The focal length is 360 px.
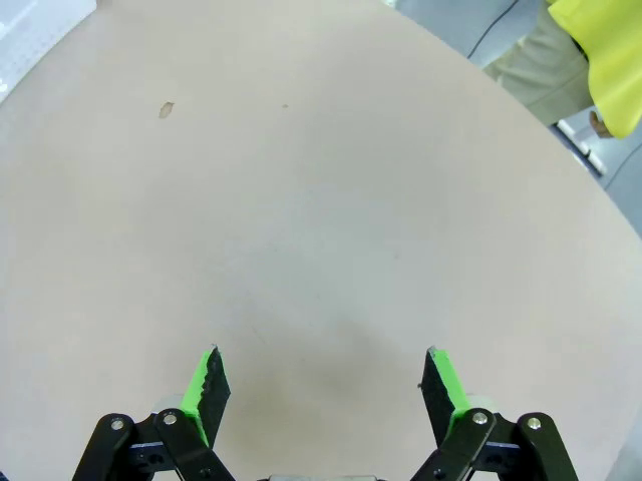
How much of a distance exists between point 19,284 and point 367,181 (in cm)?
29.2

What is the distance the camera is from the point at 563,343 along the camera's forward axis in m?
0.28

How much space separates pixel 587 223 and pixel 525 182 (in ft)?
0.30

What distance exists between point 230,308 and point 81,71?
25.9cm

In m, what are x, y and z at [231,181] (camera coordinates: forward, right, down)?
(0.257, -0.066, -0.052)

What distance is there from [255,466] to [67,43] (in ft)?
1.37

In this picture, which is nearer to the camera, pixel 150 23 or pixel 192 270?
pixel 192 270

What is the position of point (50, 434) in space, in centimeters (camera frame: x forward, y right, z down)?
(20.2, -21.3, 14.3)

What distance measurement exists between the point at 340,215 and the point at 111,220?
0.561ft

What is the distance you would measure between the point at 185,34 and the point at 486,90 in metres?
0.29

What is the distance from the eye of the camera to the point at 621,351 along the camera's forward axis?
0.29 metres

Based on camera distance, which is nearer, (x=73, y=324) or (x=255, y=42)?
(x=73, y=324)

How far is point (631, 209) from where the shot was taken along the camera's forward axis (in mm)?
1407

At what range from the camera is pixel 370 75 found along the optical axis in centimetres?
29.0

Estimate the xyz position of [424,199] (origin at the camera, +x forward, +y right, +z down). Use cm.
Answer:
(27.7, 8.0, -4.1)

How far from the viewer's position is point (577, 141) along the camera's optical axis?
1.46 m

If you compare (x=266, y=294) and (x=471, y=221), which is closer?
(x=266, y=294)

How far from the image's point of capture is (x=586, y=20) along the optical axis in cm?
39.7

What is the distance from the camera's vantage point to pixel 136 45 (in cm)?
26.5

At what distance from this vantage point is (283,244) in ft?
0.84

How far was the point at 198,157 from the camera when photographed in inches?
10.08
